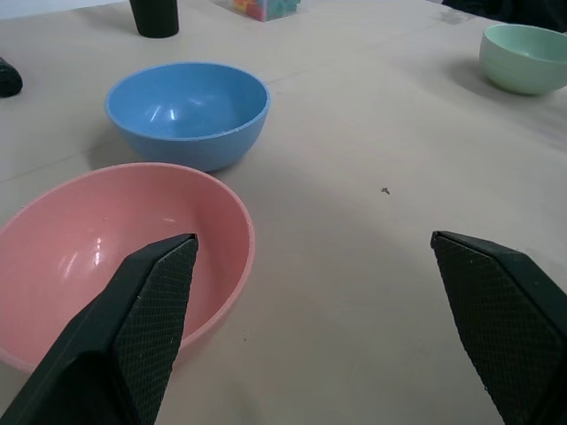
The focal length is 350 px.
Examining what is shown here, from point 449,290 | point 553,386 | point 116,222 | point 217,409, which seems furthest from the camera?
point 116,222

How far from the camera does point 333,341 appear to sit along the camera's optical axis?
202 millimetres

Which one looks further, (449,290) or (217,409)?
(217,409)

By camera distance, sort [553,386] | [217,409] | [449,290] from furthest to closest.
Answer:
1. [217,409]
2. [449,290]
3. [553,386]

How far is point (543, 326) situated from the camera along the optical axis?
6.1 cm

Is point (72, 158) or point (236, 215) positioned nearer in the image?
point (236, 215)

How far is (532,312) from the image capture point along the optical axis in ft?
0.208

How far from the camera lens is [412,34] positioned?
0.584m

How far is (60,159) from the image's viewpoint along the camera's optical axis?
301 mm

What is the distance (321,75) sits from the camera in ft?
1.477

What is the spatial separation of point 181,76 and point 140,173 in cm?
15.2

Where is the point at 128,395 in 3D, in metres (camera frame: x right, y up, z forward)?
(-0.027, -0.032, 0.060)

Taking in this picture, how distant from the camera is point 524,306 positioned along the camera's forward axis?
0.214 ft

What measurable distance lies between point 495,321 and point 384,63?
49.0 centimetres

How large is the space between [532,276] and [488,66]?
0.466 m

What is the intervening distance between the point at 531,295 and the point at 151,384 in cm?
7.5

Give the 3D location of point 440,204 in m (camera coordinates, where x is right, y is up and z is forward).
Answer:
(0.130, 0.007, 0.288)

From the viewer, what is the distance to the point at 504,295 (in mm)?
71

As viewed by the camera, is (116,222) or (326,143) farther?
(326,143)

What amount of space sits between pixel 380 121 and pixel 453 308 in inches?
12.48

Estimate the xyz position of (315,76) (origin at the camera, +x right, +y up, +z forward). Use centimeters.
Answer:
(4.1, 17.7, 44.7)

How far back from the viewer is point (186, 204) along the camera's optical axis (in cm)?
22.7

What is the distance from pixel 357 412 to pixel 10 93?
1.459 feet
